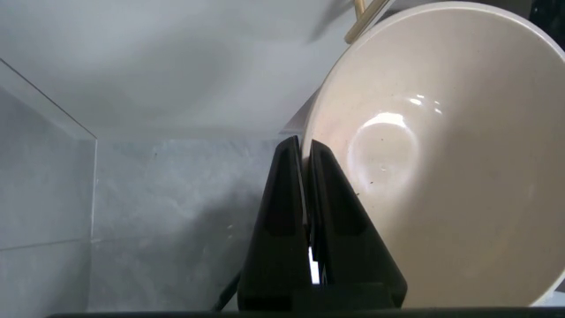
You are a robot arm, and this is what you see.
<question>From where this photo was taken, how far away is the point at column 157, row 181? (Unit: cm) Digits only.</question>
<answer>71.4</answer>
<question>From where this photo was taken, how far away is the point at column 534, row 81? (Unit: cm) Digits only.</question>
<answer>13.2</answer>
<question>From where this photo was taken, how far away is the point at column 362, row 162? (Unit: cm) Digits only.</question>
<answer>16.4</answer>
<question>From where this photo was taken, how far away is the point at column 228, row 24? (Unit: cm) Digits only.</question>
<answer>28.0</answer>
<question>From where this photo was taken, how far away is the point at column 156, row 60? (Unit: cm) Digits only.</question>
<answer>32.4</answer>
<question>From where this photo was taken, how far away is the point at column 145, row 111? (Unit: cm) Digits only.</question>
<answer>46.1</answer>
